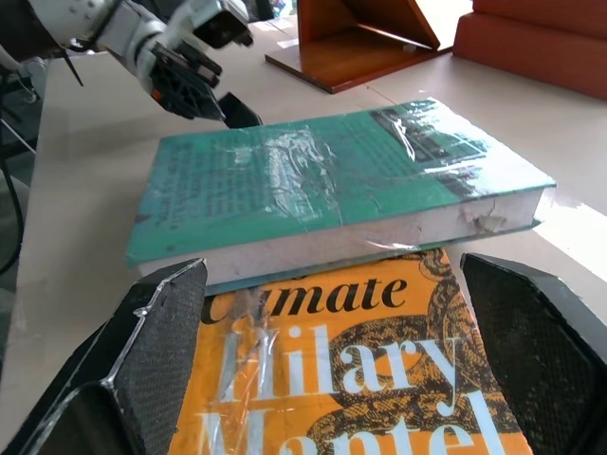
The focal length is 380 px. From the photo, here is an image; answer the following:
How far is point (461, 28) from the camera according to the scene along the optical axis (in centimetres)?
48.9

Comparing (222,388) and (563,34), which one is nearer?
(222,388)

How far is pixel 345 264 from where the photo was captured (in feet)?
0.70

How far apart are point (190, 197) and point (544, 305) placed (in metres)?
0.20

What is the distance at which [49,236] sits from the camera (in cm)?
29.8

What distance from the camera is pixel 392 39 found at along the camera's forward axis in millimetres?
548

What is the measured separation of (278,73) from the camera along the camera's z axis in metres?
0.50

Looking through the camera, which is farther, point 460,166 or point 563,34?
point 563,34

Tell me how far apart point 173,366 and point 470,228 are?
19.0 cm

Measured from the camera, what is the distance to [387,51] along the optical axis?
51.2 cm

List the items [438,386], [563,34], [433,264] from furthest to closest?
[563,34] → [433,264] → [438,386]

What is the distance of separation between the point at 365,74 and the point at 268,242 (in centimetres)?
34.0

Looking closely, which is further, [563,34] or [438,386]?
[563,34]

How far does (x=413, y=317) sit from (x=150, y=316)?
5.88 inches

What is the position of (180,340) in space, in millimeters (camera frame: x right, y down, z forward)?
(-25, 25, 81)

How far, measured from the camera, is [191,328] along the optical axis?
0.09 m

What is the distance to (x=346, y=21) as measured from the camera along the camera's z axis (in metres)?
0.58

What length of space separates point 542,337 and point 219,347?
154mm

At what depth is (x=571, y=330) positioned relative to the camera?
6.2 centimetres

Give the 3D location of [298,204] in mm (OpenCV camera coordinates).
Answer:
(0, -13, 219)

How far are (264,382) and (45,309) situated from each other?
0.549 feet

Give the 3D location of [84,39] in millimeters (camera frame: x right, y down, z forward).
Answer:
(-196, -174, 342)

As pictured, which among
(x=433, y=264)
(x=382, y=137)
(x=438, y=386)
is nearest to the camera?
(x=438, y=386)
